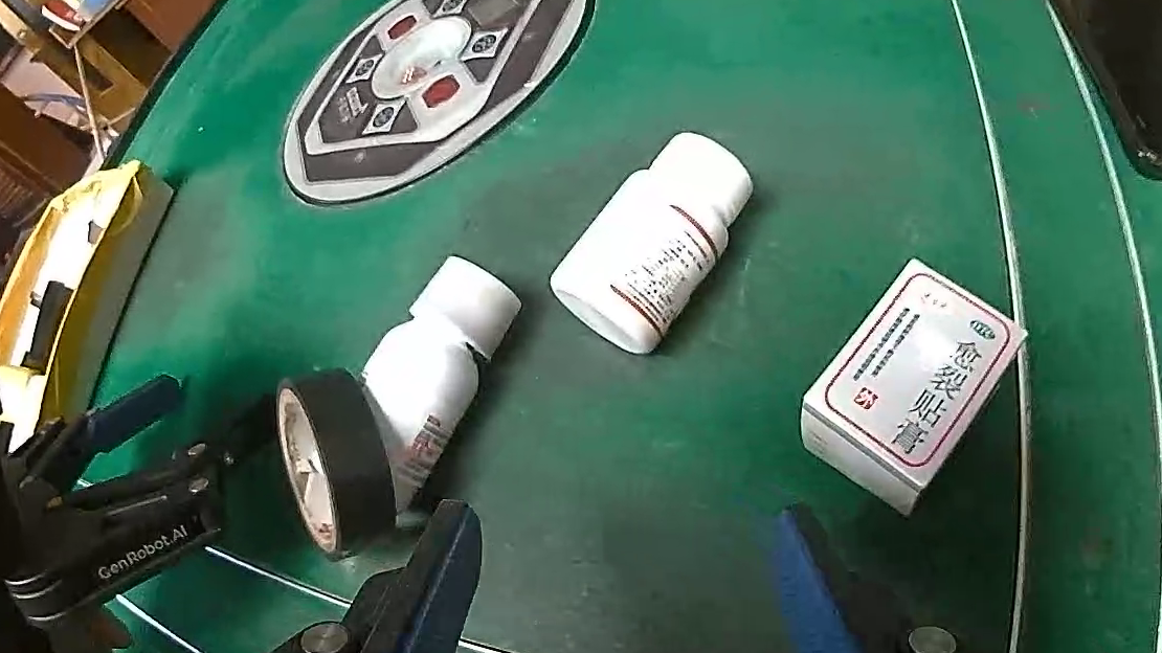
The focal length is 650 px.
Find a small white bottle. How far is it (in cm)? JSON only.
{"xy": [439, 376], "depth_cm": 18.2}
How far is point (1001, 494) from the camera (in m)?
0.142
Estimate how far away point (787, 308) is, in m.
0.182
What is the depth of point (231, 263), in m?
0.289
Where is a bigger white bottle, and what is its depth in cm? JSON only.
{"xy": [653, 245], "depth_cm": 16.7}
